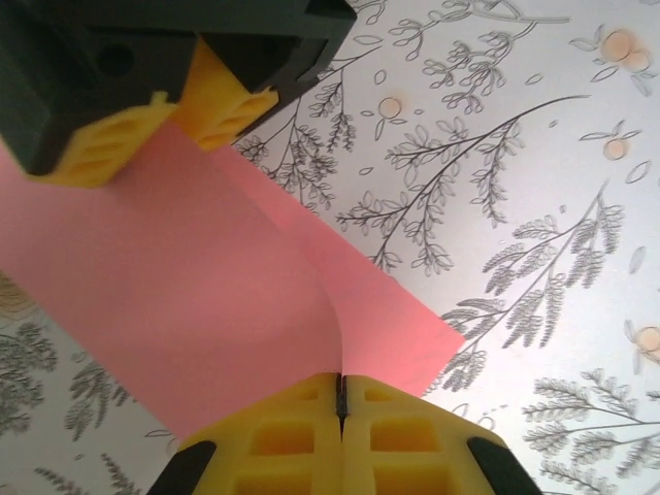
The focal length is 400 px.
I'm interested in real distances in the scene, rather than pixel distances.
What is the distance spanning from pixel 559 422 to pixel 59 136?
17.7 cm

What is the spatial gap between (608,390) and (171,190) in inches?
6.71

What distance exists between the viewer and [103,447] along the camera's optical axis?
15.9 cm

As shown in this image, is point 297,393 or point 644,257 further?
point 644,257

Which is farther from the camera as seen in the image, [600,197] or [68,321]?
[600,197]

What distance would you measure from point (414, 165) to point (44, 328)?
166mm

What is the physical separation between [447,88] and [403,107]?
0.063 ft

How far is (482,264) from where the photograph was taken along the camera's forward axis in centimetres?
15.6

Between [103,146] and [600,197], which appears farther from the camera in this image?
[600,197]

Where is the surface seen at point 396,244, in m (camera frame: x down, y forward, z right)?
(-0.001, 0.158, 0.025)

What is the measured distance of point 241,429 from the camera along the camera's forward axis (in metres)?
0.07

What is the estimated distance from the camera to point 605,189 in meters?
0.15

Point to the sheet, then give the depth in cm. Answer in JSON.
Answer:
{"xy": [186, 278], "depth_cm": 12.8}

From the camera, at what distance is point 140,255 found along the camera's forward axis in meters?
0.13

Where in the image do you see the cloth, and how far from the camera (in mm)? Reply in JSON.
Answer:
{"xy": [516, 206], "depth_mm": 157}

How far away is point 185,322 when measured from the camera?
0.423ft

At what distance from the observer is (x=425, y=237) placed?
15.8 cm

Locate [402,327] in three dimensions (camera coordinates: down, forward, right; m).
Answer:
(0.030, 0.155, 0.027)

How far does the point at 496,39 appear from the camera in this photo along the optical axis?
16.3 cm
